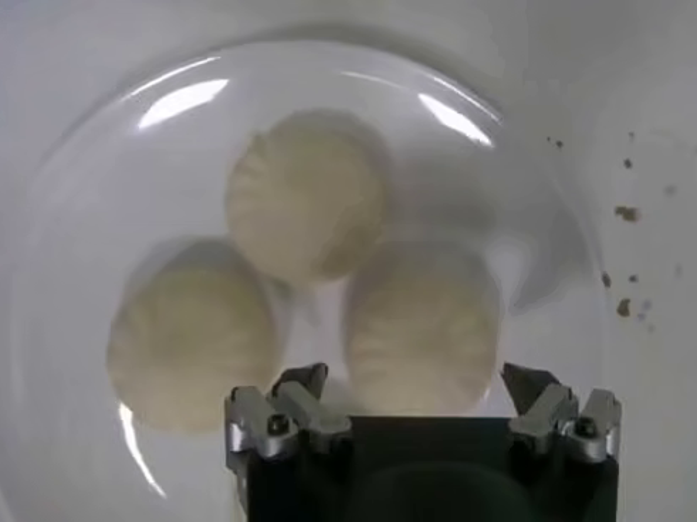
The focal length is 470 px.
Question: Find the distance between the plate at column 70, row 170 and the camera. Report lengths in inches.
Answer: about 9 inches

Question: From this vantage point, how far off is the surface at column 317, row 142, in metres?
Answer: about 0.25 metres

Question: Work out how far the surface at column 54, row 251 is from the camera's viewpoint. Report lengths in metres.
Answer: about 0.24 metres

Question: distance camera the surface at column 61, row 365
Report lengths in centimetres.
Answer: about 25 centimetres

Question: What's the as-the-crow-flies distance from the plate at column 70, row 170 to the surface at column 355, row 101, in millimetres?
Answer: about 143 millimetres

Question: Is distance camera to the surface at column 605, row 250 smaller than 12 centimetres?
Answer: no

